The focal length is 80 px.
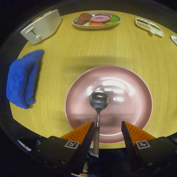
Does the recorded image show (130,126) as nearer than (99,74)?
Yes

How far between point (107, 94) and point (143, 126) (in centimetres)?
12.9

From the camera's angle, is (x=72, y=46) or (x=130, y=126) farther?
(x=72, y=46)

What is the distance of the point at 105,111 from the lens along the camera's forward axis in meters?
0.178

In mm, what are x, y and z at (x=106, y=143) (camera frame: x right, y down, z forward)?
(31, 145, 142)

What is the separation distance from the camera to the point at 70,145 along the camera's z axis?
0.064 meters

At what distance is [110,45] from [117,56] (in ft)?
0.170

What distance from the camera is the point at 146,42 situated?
0.189 m

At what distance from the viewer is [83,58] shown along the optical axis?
8.26 inches

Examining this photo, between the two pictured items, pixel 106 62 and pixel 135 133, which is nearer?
pixel 135 133

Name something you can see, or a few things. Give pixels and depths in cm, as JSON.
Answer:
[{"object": "pink plate", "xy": [137, 98], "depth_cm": 16.7}, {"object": "spoon", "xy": [98, 103], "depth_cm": 16.1}]

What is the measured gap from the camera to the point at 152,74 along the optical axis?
0.586ft

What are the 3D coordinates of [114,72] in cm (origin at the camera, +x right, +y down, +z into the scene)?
(5.7, -4.3, 17.0)

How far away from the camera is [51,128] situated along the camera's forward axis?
20.1 centimetres

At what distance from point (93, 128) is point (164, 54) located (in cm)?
35.5

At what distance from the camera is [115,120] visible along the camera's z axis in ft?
0.566

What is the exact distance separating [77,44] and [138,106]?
27.1 centimetres

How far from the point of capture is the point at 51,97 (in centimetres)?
21.1
